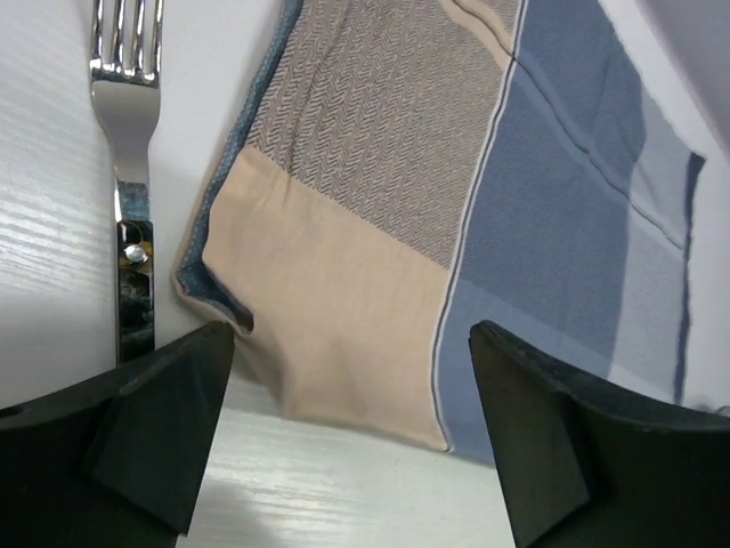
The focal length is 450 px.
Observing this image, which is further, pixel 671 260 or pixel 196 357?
pixel 671 260

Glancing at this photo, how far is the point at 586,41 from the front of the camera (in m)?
0.376

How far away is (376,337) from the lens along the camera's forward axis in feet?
0.743

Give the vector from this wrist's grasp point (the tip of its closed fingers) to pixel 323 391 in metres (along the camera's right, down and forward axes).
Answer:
(-0.014, 0.033, 0.050)

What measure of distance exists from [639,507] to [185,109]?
0.191 metres

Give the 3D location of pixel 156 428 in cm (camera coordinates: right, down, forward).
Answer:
(-4.7, 3.3, 9.9)

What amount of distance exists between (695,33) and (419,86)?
19.68 inches

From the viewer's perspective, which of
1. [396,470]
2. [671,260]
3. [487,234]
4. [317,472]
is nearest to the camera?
[317,472]

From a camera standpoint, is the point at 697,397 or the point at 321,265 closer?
the point at 321,265

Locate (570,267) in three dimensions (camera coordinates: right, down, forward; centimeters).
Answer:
(15.9, -1.0, 35.0)

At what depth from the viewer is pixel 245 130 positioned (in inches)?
7.53

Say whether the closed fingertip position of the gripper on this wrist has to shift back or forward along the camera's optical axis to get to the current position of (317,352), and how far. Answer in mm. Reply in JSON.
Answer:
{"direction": "forward", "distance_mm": 51}

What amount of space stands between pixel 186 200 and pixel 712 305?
654 mm

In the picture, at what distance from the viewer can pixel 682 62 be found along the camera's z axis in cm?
56.6

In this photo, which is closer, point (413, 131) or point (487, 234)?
point (413, 131)

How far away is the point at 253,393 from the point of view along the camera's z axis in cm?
18.8

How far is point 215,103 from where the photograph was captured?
18.7 centimetres

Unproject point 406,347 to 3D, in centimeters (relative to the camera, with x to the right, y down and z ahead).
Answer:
(2.0, 3.6, 23.9)

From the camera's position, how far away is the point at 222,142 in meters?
0.188

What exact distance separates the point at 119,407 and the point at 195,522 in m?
0.113

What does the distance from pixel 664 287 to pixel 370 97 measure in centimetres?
40.7

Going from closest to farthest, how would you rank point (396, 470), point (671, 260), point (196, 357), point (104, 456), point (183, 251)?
point (104, 456) → point (196, 357) → point (183, 251) → point (396, 470) → point (671, 260)

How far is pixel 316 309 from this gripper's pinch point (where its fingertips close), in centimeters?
5.7

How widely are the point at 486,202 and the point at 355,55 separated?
12.2 cm

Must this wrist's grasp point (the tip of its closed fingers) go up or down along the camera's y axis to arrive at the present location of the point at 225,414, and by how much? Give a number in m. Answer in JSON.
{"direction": "down", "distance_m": 0.038}

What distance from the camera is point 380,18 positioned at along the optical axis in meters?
0.237

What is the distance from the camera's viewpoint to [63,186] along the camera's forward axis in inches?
5.98
